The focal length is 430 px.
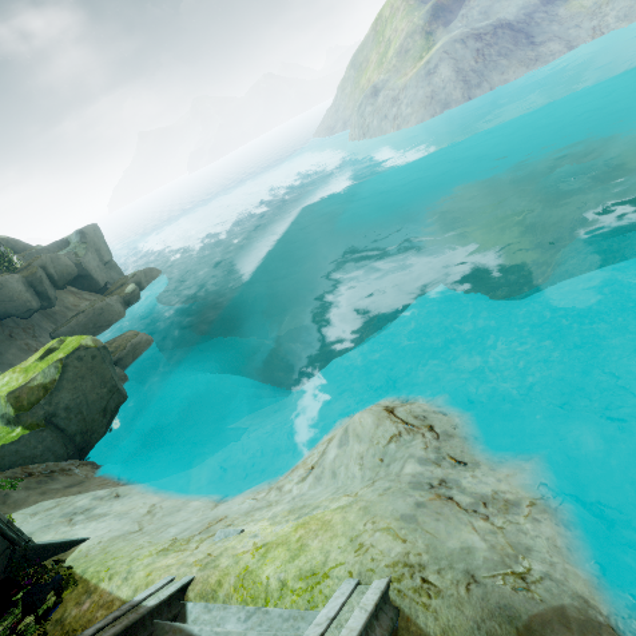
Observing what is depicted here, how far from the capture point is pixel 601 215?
2079 centimetres

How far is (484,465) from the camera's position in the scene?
21.4 feet

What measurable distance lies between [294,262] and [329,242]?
659 centimetres

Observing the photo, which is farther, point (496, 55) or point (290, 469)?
point (496, 55)

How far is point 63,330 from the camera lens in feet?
76.3

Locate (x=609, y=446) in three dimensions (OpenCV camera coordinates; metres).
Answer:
(4.23, 1.86, 6.41)

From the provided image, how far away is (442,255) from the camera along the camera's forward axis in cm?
2838

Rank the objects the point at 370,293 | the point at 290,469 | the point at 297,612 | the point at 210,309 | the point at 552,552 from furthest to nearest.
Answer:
1. the point at 210,309
2. the point at 370,293
3. the point at 290,469
4. the point at 552,552
5. the point at 297,612

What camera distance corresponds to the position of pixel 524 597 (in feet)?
14.0

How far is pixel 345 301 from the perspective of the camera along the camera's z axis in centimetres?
3193

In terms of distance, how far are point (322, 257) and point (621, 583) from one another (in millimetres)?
33483

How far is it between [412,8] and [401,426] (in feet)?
194

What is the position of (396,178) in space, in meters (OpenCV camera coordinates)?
(6.12, -11.08, 33.65)

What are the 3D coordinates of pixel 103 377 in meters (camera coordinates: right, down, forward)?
(-6.33, 1.73, 12.45)

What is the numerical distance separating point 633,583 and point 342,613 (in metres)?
3.49

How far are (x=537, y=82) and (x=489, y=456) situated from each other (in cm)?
3333

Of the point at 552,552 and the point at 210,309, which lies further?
the point at 210,309

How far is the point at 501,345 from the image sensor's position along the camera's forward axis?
918 centimetres

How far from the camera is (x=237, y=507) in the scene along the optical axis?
771 cm

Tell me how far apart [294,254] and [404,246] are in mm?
15428

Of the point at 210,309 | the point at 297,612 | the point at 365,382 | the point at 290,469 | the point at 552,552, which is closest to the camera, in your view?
the point at 297,612

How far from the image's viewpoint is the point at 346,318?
89.2ft

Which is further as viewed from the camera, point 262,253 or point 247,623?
point 262,253
